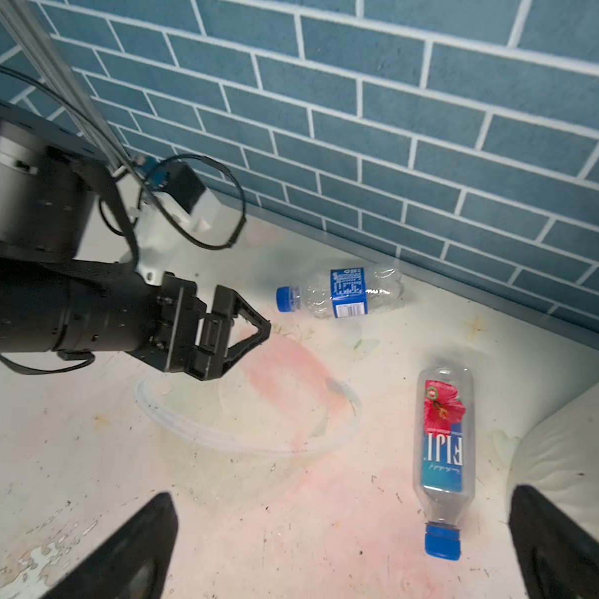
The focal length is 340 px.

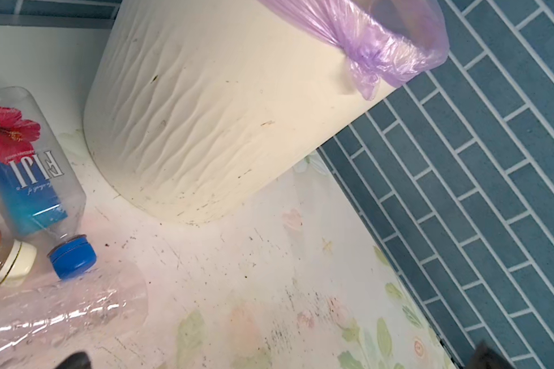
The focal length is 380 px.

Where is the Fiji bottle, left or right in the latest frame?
left
